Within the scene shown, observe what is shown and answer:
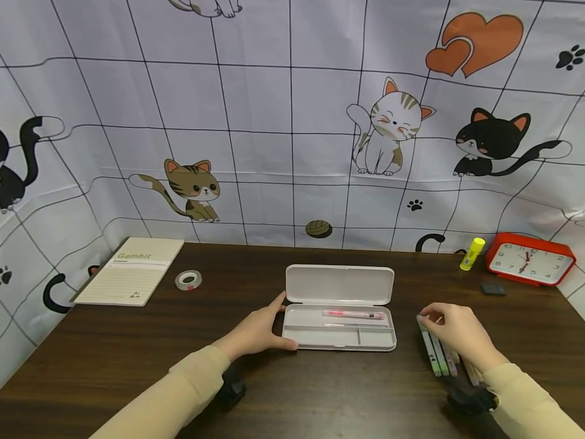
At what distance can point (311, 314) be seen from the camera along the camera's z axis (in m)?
0.557

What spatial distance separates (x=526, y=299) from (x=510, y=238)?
142 mm

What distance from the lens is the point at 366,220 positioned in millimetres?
661

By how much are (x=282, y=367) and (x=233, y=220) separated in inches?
14.13

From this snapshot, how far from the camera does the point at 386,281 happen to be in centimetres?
53.5

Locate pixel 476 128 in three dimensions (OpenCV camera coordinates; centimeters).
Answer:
(32.4, -17.8, 48.9)

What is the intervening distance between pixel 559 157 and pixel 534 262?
264 millimetres

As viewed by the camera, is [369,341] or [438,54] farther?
[369,341]

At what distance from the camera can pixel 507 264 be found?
61.6 centimetres

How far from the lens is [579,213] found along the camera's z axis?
1.642 ft

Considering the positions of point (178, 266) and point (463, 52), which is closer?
point (463, 52)

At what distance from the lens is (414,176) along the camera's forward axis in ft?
1.897

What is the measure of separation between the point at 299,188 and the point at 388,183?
0.187 meters

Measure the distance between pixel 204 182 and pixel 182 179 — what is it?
0.046 meters

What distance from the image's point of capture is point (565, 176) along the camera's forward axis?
0.485 m

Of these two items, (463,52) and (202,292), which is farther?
(202,292)

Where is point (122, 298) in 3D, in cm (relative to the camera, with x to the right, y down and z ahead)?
(-33.4, 17.3, 61.7)

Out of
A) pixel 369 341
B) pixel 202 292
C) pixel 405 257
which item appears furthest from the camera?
pixel 405 257

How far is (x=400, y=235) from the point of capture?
682mm

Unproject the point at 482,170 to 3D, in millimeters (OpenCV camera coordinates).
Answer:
(384, -110, 560)

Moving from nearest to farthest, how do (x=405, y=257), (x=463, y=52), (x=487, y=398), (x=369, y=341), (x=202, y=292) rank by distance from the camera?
(x=487, y=398), (x=463, y=52), (x=369, y=341), (x=202, y=292), (x=405, y=257)

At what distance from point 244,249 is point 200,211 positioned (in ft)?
0.466

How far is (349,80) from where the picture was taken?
1.605 ft
